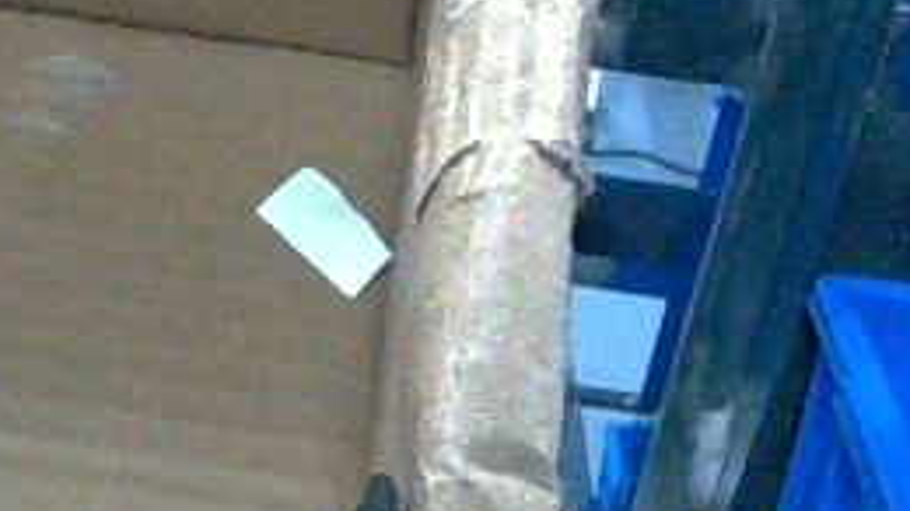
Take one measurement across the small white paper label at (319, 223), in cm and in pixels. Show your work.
True span ≈ 3.0 cm
Opposite edges: (281, 185), (375, 279)
Span in pixels = √((375 − 281)² + (279 − 185)²) = 133 px
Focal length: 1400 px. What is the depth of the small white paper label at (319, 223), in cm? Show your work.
Depth = focal length × true span / span in pixels = 1400 × 3.0 / 133 = 31.6 cm
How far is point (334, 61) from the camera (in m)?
0.325
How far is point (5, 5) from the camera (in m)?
0.329
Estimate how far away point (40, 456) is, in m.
0.278
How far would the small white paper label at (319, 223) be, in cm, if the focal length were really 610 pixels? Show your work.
Depth = focal length × true span / span in pixels = 610 × 3.0 / 133 = 13.8 cm
